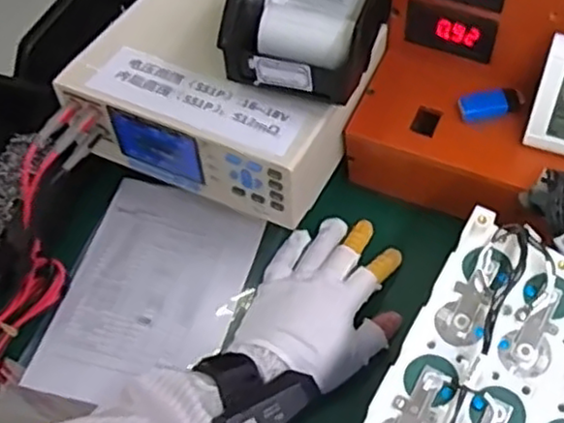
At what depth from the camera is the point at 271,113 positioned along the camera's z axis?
548mm

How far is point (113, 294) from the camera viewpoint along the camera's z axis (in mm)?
619

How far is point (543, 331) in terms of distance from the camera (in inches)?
15.93

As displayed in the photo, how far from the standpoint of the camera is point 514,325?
1.342 ft

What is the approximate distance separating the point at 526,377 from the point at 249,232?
315 millimetres

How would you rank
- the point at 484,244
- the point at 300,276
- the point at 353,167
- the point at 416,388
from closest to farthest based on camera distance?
the point at 416,388 < the point at 484,244 < the point at 300,276 < the point at 353,167

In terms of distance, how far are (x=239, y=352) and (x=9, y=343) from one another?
0.647 ft

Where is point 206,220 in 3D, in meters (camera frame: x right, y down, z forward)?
(-0.068, 0.009, 0.663)

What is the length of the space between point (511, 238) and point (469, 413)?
122 mm

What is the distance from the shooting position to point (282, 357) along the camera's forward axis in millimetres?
525

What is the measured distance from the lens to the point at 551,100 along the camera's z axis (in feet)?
1.69

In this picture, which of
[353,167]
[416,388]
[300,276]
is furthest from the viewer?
[353,167]

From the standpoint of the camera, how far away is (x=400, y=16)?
596mm

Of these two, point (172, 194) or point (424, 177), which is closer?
point (424, 177)

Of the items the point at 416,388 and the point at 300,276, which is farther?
the point at 300,276

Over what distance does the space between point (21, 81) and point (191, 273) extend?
0.805 feet

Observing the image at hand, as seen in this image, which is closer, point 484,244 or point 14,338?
point 484,244

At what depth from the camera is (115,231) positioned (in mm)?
655

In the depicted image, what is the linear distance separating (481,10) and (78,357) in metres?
0.44

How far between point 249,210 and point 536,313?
0.840 ft

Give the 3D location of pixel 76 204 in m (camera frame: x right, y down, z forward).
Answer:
(-0.189, -0.005, 0.678)

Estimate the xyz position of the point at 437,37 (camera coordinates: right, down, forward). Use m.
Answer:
(0.136, -0.151, 0.590)

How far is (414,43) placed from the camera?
1.996ft
